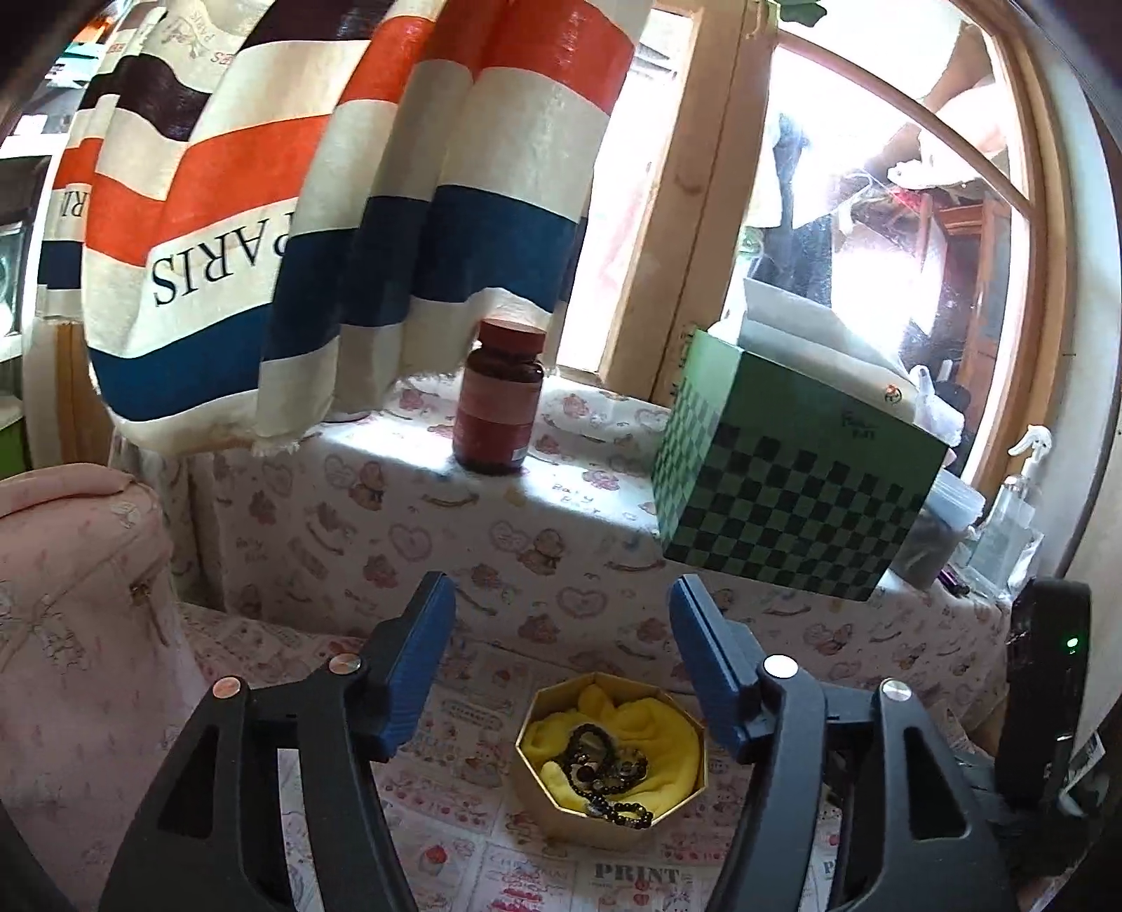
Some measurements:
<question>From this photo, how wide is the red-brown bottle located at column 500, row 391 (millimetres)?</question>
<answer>53 mm</answer>
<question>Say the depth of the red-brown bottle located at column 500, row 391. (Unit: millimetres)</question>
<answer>279 mm</answer>
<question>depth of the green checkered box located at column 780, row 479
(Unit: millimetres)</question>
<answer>227 mm</answer>
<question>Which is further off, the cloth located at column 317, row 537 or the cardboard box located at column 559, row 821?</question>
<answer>the cloth</answer>
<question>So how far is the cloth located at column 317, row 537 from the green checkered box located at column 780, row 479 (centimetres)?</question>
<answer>34.6 cm</answer>
